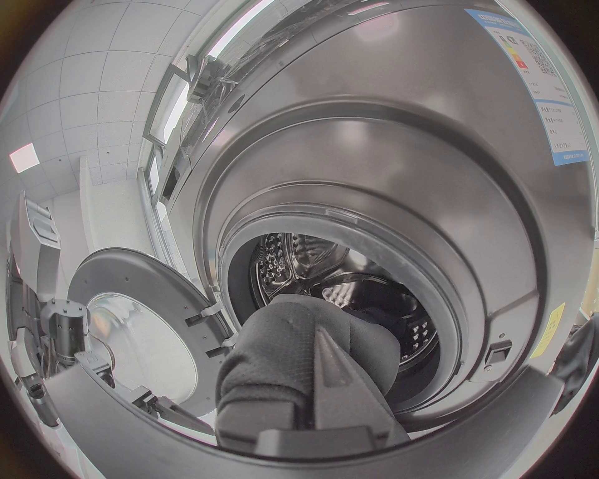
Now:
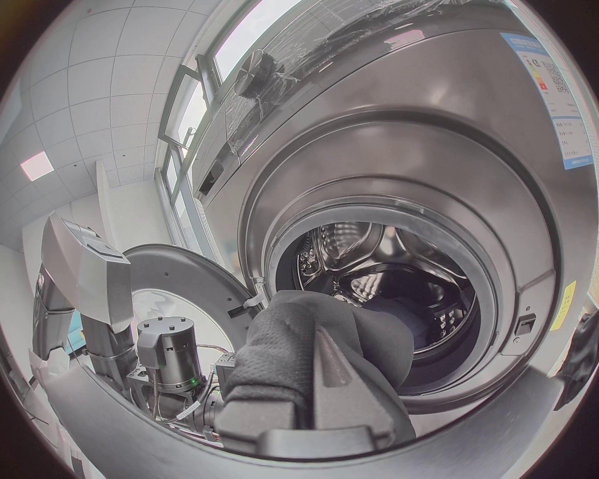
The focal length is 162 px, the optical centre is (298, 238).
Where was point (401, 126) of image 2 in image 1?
[336, 120]
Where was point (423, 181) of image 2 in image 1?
[363, 183]
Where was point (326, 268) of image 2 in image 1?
[297, 277]
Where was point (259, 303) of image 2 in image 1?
[218, 312]
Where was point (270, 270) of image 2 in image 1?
[222, 280]
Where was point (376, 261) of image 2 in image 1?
[346, 271]
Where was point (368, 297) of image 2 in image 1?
[340, 306]
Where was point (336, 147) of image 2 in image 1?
[271, 149]
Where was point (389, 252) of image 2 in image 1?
[360, 261]
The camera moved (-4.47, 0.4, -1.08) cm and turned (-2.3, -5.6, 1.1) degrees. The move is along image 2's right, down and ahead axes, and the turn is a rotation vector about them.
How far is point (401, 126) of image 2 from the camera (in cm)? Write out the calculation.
Same point in image 1: (336, 120)
Lens distortion: too large to triangulate
Depth ≈ 9.1 cm
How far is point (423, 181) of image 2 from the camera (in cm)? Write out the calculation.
Same point in image 1: (363, 183)
Lens distortion: too large to triangulate
Depth ≈ 9.9 cm
